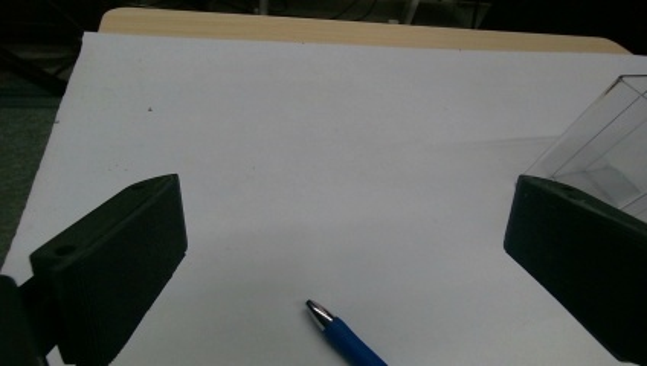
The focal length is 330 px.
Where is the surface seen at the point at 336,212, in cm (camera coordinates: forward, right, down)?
(22.5, 0.9, 2.0)

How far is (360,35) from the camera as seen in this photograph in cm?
42.9

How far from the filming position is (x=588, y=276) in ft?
0.248

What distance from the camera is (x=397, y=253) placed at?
21.4 cm

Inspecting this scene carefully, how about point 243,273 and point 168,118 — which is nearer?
point 243,273

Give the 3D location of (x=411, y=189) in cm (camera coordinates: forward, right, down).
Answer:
(25.1, 6.6, 0.5)

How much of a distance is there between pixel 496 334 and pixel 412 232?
0.250ft

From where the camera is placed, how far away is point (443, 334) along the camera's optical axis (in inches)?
7.35

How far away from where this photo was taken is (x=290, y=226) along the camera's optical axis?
0.697 ft

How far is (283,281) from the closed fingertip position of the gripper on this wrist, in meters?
0.100

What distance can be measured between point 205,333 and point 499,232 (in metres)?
0.206

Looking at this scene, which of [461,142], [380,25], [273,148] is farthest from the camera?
[380,25]

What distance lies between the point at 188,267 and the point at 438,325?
0.146 m

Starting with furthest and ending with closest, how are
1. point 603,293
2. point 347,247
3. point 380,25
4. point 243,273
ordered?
point 380,25
point 347,247
point 243,273
point 603,293

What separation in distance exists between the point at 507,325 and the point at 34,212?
284 mm

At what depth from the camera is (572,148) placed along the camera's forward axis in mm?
234

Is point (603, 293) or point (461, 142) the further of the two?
point (461, 142)

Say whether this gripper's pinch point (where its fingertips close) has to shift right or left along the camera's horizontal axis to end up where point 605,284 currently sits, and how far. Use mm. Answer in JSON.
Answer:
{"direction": "right", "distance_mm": 52}

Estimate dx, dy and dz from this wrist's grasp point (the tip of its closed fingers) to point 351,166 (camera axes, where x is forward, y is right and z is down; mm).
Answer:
(143, 12, -14)

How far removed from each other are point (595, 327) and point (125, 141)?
0.262m

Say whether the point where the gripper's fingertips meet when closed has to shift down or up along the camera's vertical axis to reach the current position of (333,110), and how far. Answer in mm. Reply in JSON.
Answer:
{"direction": "up", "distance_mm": 66}

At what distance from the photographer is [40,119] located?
3.344ft

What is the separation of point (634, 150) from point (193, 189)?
29.0 centimetres

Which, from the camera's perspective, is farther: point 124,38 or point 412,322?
point 124,38

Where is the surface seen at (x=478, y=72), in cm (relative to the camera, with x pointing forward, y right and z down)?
(38.3, 18.0, -12.9)

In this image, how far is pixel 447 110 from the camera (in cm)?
32.4

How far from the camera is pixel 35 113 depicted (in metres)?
1.029
